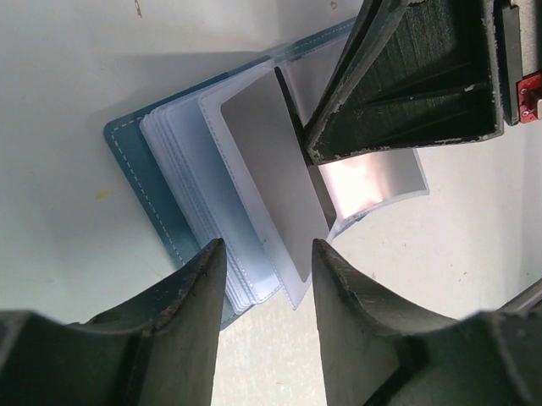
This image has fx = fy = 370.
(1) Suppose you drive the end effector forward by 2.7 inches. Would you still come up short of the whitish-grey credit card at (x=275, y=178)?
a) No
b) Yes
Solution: a)
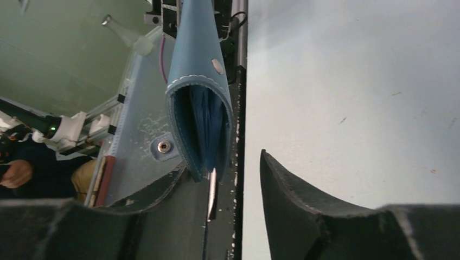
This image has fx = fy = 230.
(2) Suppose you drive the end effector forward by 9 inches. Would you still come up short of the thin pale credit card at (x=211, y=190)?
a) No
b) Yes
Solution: a)
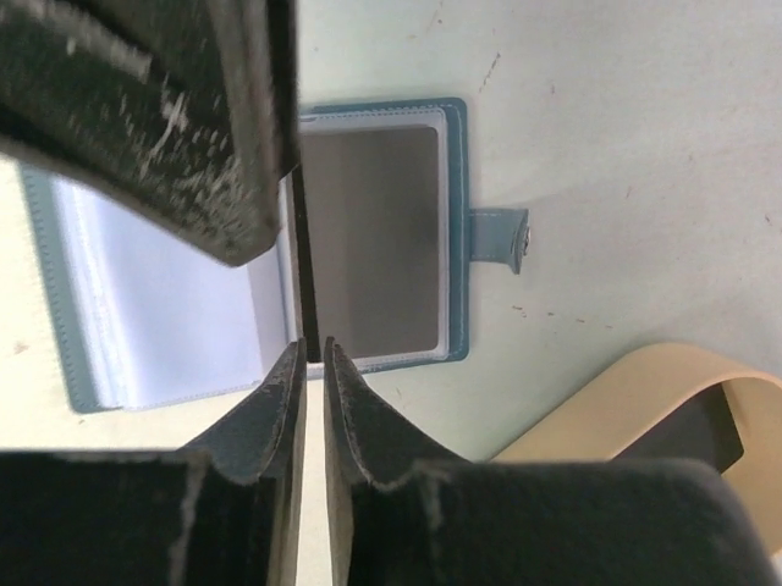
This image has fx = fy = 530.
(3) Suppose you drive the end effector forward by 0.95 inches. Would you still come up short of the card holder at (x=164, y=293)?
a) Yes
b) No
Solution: a)
